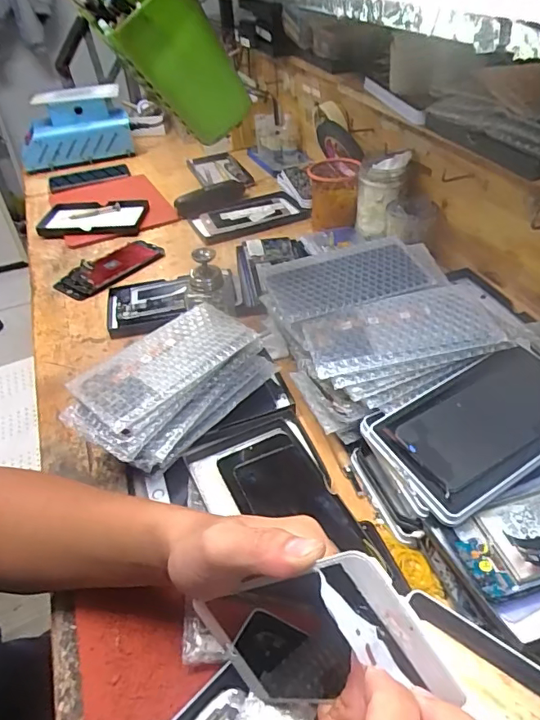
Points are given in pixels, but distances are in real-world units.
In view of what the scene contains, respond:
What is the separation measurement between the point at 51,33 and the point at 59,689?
82.36 inches

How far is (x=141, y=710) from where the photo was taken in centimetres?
33.2

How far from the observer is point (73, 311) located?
681 mm

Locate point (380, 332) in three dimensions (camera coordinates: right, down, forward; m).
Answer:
(0.104, -0.026, 0.469)

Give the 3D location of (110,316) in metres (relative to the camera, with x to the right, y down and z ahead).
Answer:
(-0.208, -0.057, 0.648)

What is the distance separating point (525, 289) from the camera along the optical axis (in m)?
0.607

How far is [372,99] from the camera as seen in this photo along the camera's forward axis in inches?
27.31

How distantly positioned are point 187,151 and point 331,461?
0.907m

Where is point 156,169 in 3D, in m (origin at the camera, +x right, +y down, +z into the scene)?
(-0.245, -0.411, 1.073)

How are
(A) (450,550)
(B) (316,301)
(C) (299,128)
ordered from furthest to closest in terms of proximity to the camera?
(C) (299,128), (B) (316,301), (A) (450,550)

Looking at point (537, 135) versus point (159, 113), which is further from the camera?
point (159, 113)

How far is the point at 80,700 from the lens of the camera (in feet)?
1.117

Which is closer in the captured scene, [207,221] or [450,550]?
[450,550]

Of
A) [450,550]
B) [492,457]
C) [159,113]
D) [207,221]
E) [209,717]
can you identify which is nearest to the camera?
[209,717]

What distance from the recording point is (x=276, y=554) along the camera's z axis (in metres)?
0.232

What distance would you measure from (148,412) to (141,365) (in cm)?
5.6

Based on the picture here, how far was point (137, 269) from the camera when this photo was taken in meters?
0.743

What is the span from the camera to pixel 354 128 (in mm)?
831

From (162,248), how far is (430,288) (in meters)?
0.456

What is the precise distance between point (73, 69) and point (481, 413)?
5.344ft

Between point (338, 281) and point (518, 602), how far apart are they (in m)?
0.326

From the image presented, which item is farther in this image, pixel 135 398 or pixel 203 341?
pixel 203 341

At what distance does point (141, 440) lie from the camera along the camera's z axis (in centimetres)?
42.0
